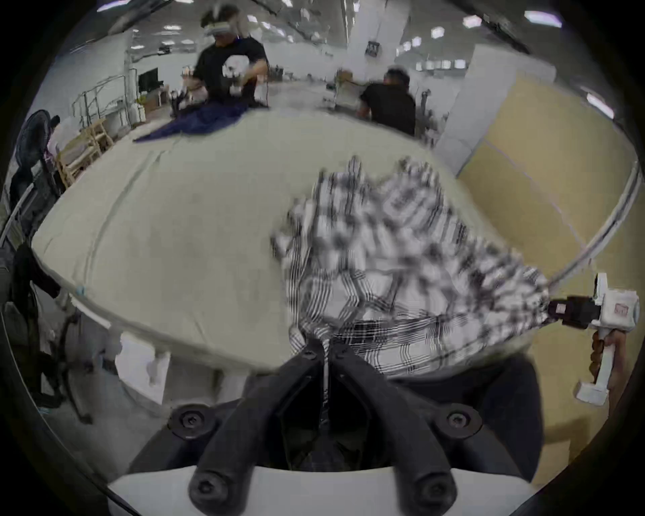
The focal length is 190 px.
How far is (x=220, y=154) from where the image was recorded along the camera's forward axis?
0.442m

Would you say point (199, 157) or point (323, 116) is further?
point (323, 116)

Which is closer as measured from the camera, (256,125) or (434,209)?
(434,209)

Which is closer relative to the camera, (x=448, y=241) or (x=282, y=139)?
(x=448, y=241)

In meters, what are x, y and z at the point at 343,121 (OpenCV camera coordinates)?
(0.107, -0.720, 0.833)

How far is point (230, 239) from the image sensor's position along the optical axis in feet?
0.892

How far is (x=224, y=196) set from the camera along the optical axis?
1.090 ft

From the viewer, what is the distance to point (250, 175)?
0.389 metres

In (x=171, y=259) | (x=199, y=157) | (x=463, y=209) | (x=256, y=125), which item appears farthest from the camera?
(x=256, y=125)

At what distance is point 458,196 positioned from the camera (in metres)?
0.575

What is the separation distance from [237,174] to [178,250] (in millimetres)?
234

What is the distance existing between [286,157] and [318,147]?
14.4 centimetres

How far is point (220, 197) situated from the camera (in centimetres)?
32.8

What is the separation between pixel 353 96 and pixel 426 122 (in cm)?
157.3

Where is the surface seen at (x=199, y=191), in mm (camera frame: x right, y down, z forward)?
(-261, -141, 331)

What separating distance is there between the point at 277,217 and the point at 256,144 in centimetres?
36.7

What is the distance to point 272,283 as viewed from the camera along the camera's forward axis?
24.1cm

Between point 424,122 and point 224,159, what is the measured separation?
406.5 cm

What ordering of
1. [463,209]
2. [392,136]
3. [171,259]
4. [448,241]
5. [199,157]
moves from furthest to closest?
[392,136] → [463,209] → [199,157] → [448,241] → [171,259]

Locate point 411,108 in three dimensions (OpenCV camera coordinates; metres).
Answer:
(0.685, -1.162, 1.060)

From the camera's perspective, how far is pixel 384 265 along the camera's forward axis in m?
0.284

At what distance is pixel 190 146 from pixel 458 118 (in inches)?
87.43

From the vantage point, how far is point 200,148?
46.1 centimetres
